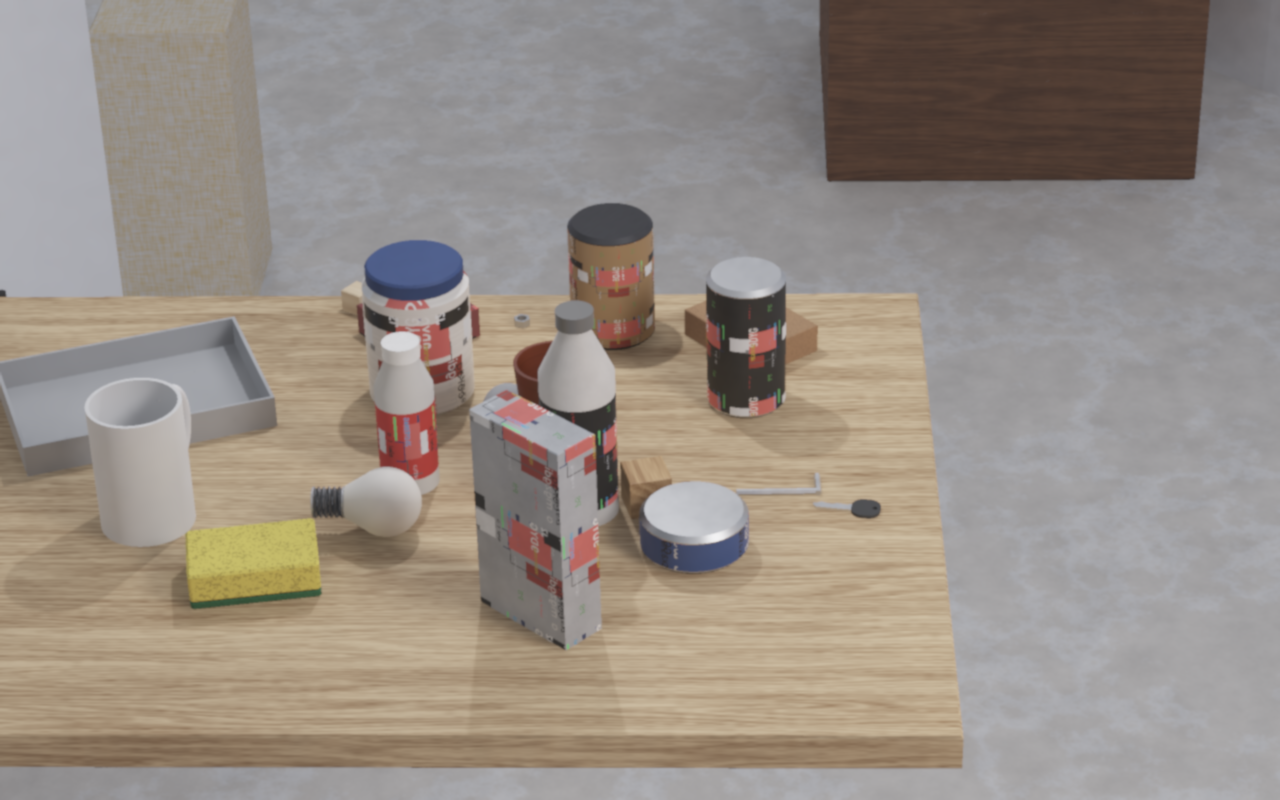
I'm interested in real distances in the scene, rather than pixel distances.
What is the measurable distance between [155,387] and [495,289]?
2262 mm

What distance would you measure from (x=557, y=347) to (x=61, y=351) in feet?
1.659

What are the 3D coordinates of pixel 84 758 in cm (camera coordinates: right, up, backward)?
(-40.1, -25.9, -213.6)

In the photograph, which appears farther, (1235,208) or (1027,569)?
(1235,208)

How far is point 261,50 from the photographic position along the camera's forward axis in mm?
5353

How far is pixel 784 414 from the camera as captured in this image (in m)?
2.477

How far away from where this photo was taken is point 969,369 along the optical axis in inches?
171.28

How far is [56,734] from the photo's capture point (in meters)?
2.128

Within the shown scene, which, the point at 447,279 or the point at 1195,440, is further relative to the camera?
the point at 1195,440

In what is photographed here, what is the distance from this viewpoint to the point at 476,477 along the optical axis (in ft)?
7.197

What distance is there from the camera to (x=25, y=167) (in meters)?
3.488

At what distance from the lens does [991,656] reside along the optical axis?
3751 millimetres

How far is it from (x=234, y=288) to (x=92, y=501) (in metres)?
2.145

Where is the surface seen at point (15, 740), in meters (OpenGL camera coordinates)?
(-0.449, -0.245, -2.130)

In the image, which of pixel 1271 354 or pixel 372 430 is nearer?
pixel 372 430

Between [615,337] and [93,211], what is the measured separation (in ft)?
4.298

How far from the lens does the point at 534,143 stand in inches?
197.28
